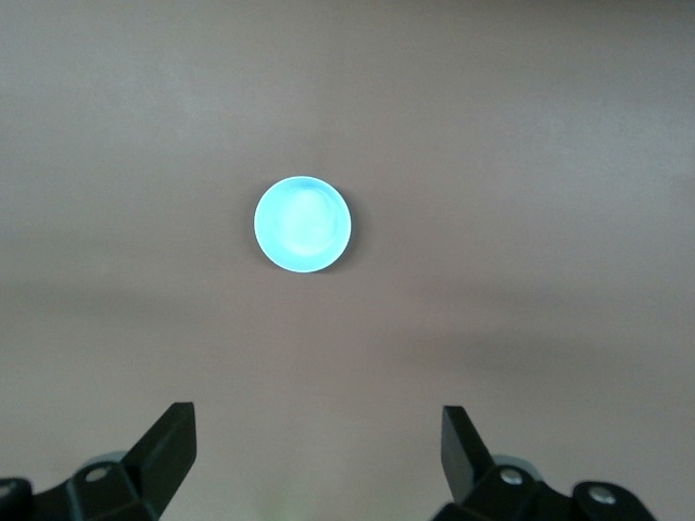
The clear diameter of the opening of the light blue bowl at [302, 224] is 112 mm.
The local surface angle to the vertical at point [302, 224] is 88°.
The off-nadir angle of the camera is 11°.
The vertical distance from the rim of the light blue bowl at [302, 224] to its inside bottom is 27 mm.
